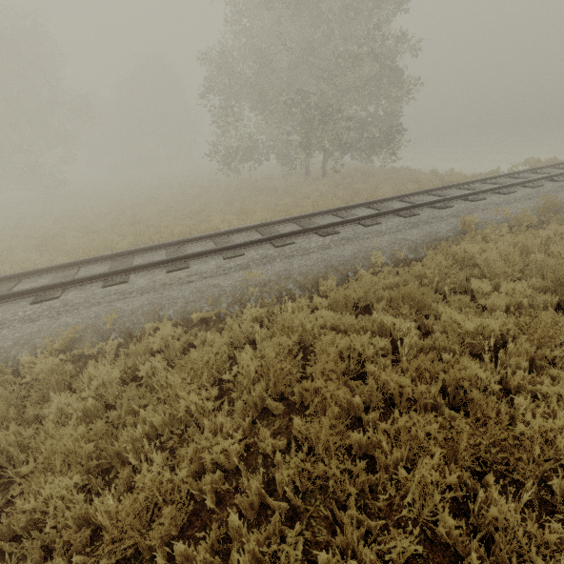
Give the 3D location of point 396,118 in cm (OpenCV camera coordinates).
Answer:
(704, -1002, 1835)

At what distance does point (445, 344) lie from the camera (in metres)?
4.64

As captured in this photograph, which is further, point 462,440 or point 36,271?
point 36,271

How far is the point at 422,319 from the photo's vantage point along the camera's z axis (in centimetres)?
528

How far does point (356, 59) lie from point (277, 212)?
27.3 feet

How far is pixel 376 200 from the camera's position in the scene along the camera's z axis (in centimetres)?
1087

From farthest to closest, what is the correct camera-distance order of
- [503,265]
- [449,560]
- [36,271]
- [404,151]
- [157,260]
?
[404,151] > [36,271] > [157,260] > [503,265] > [449,560]

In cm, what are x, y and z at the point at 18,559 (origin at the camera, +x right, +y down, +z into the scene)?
(-249, 262, 299)

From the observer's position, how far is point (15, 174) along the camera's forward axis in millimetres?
29266

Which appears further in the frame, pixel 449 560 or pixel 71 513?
pixel 71 513

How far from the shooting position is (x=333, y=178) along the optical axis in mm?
19669

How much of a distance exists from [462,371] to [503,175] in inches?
499

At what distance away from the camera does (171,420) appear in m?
4.05

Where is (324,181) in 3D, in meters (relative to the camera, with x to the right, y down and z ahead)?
(2.63, -6.23, 18.69)

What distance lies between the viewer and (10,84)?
2639 cm

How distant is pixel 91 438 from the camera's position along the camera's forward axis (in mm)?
3539

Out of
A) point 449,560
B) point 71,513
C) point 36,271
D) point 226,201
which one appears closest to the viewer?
point 449,560

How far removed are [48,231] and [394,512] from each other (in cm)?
1680

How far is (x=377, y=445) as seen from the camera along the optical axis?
11.0 feet

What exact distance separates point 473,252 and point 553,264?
4.75ft

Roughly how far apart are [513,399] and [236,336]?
410 centimetres

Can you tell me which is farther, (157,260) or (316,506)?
(157,260)

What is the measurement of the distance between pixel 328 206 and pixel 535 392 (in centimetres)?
1063
